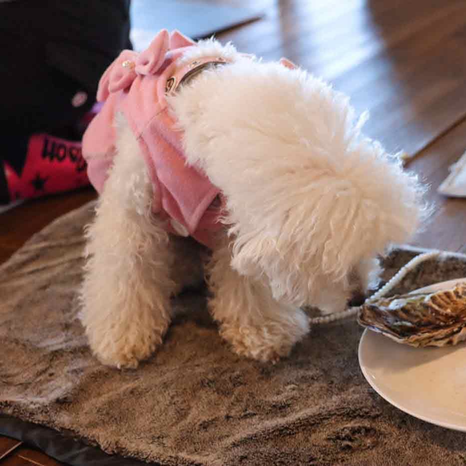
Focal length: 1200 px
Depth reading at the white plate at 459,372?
0.957 m.
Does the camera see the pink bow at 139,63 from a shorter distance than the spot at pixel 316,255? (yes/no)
No.
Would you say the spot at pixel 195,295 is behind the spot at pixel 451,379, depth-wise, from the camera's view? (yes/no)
Yes.
